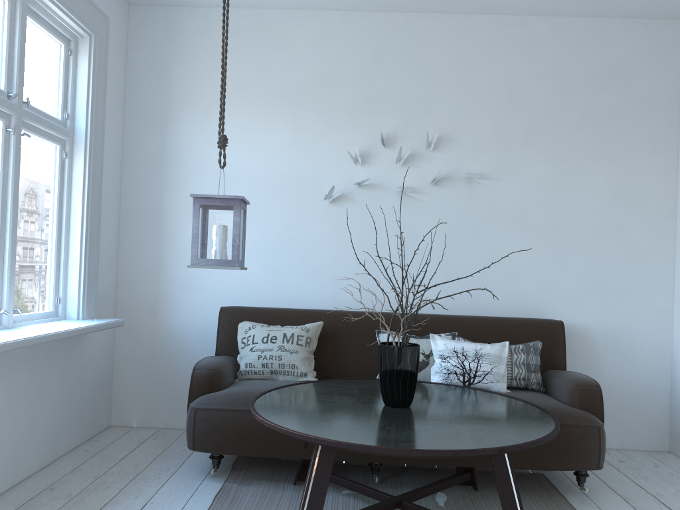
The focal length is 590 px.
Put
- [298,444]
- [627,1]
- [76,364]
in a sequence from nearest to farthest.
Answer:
[298,444] < [76,364] < [627,1]

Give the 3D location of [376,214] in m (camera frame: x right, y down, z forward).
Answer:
(0.24, -0.34, 3.88)

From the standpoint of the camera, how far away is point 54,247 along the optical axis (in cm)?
322

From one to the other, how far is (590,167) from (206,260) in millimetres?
2643

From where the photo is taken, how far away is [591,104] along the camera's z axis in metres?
3.85

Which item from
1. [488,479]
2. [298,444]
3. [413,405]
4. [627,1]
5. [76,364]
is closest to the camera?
[413,405]

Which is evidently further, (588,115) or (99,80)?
(588,115)

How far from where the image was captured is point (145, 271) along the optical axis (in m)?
3.91

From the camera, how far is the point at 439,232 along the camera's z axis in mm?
3864

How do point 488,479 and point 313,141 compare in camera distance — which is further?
point 313,141

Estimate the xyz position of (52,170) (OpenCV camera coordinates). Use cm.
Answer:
(-156, -52, 320)

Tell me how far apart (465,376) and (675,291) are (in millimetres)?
1640

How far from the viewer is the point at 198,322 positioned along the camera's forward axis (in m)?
3.90

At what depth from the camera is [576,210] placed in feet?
12.6

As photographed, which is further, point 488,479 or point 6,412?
point 488,479

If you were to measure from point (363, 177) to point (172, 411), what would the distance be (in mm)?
1994

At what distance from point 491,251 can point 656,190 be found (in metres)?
1.14

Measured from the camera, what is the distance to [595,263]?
12.6 feet

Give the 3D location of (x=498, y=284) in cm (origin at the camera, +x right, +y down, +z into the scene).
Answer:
(104, 12, 385)

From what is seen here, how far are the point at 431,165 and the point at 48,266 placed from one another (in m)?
2.38

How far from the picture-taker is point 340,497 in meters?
2.81

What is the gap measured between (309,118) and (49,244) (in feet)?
5.79

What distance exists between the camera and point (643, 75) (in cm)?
384
